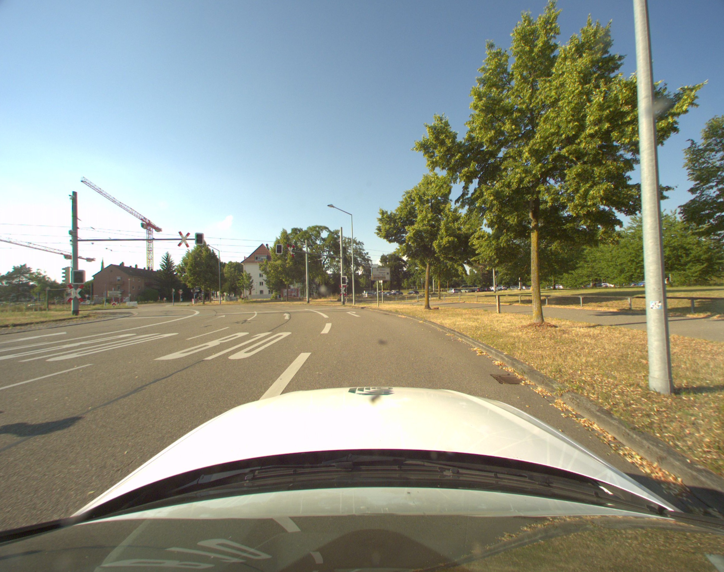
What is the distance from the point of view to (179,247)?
22235mm

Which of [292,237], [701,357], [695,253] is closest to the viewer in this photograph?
[701,357]

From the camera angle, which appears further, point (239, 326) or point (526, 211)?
point (239, 326)

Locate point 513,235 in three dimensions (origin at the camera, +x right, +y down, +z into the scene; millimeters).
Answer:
(5319, -1765, 9855)

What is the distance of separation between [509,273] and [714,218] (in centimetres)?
1096

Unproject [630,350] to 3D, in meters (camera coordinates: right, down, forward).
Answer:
(5.52, 1.37, 5.67)

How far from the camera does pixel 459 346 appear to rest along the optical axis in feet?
23.1

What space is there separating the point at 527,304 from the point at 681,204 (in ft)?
28.2

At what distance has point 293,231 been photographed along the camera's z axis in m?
48.1

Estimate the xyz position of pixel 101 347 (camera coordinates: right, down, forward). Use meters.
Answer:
(-7.78, 1.83, 7.94)

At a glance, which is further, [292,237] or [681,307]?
[292,237]

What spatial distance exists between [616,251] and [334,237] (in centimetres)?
4012

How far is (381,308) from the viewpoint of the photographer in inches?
824

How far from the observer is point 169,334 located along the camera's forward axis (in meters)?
10.4

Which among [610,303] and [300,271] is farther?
[300,271]

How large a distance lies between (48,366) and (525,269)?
74.9ft

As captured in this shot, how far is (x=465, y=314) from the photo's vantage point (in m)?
14.5

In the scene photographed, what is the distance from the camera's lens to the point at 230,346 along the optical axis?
7.83 metres

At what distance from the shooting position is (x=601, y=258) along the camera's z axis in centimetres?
3563

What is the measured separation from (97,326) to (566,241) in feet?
69.3

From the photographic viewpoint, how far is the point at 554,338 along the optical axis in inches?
282

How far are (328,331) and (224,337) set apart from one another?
11.7ft

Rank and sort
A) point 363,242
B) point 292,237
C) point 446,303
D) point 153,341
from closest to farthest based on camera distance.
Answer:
point 153,341, point 446,303, point 292,237, point 363,242
